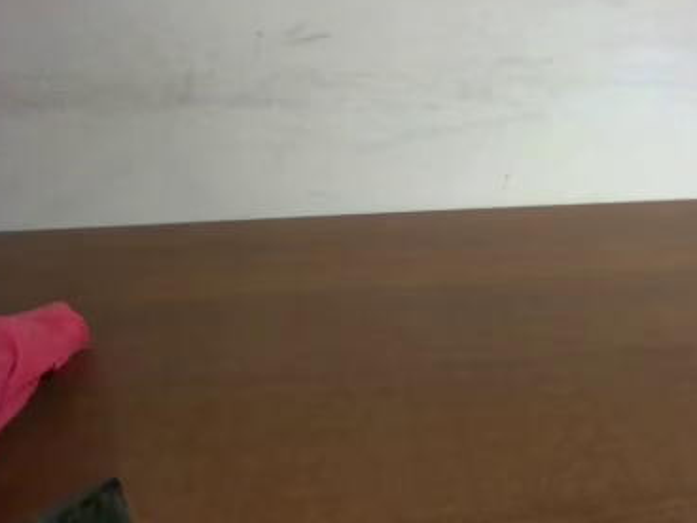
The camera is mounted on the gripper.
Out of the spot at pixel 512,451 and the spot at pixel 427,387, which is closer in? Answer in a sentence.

Between the spot at pixel 427,387 and the spot at pixel 512,451, the nearer to the camera turns out to be the spot at pixel 512,451.

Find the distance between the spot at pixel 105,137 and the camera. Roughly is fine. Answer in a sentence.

The spot at pixel 105,137 lies at roughly 607 millimetres from the camera.

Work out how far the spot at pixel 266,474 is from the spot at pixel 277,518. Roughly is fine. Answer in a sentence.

Between the spot at pixel 266,474 and the spot at pixel 277,518, the distance is 31 millimetres.

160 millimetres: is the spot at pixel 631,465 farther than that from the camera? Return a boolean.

true

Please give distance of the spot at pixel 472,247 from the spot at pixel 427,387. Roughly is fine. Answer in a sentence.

The distance of the spot at pixel 472,247 from the spot at pixel 427,387 is about 202 millimetres.

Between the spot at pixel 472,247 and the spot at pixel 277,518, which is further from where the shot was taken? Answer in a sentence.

As for the spot at pixel 277,518 and the spot at pixel 472,247, the farther away is the spot at pixel 472,247.

